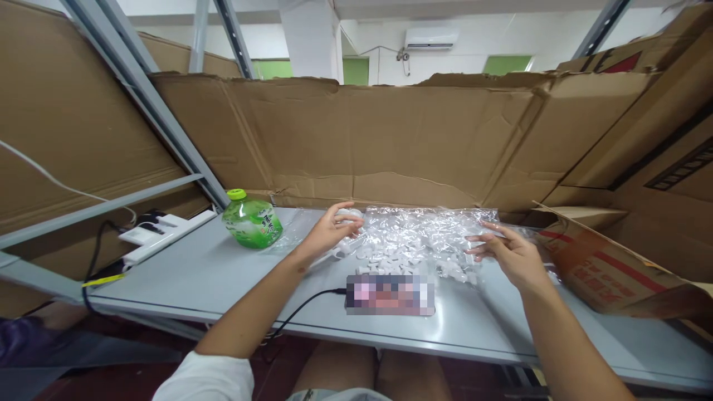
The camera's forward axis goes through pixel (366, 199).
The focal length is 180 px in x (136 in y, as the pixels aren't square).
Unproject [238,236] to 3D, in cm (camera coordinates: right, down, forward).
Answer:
(-29.6, 11.5, 40.6)

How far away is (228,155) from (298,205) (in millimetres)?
285

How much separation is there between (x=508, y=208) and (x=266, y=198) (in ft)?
2.593

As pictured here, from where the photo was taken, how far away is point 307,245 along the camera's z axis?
0.896ft

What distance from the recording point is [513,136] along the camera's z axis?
0.405 m

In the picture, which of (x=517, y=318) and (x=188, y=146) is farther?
(x=188, y=146)

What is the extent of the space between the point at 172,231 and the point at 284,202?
291 mm

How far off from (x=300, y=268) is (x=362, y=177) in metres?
0.376

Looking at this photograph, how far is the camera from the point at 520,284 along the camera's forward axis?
0.856ft

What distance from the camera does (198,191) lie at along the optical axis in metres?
0.607

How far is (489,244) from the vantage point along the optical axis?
0.287 m

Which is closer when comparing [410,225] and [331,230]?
[331,230]

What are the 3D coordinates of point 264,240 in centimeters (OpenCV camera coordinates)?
(-25.0, 13.4, 42.8)

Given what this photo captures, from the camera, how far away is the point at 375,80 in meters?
2.845

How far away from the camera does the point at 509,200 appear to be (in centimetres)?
51.1

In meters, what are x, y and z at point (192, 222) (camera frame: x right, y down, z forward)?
(-0.514, 0.091, 0.518)

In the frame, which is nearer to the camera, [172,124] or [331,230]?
[331,230]

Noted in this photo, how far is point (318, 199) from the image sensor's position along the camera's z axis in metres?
0.609

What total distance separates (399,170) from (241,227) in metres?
0.440

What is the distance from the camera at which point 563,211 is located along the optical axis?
1.437ft

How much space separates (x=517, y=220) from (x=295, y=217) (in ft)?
2.347
